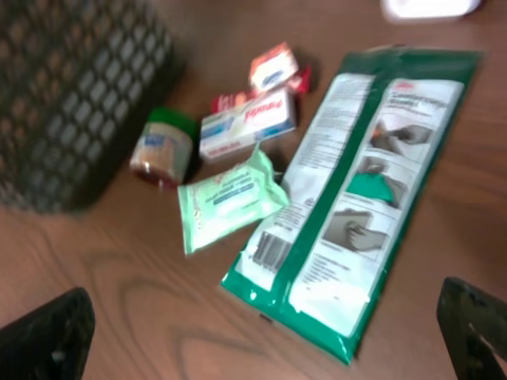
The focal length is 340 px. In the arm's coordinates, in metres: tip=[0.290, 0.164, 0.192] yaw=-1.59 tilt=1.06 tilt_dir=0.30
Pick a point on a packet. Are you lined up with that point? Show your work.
Packet: at (314, 262)
Going straight down, the gripper lands at: (395, 366)
Error right in the image ≈ -0.049 m
Error up in the image ≈ 0.080 m
Image right, in the arm's axes = (cos(yaw), sin(yaw)) = (cos(-1.59), sin(-1.59)) = (-0.019, -1.000)
Image up, in the arm's axes = (-sin(yaw), cos(yaw)) = (1.000, -0.019)
Move = error right · image right + error up · image up = -0.049 · (-0.019, -1.000) + 0.080 · (1.000, -0.019) = (0.081, 0.047) m
New position = tip + move = (0.290, 0.164) + (0.081, 0.047) = (0.371, 0.211) m
Distance to move = √(0.081² + 0.047²) = 0.094 m
Lined up (within 0.02 m)? 0.094 ≥ 0.02, so no
